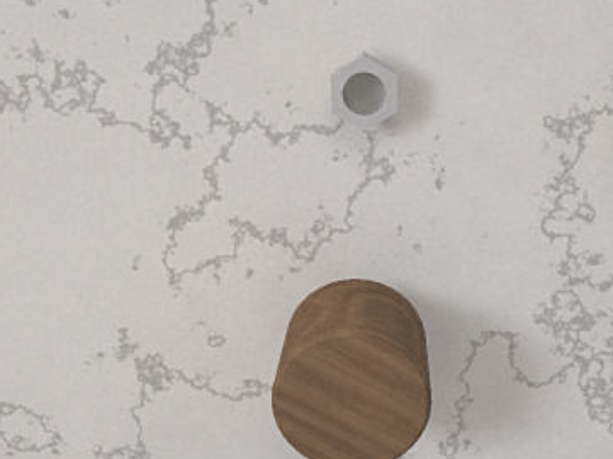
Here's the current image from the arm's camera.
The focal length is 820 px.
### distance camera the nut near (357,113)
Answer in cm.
The camera is 24.2 centimeters from the nut near (357,113).

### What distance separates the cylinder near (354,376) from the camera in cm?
23.7 centimeters, roughly.

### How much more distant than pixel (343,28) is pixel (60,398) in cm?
5.1 centimeters more distance.

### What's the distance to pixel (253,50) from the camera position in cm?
It's about 24.7 centimeters away.

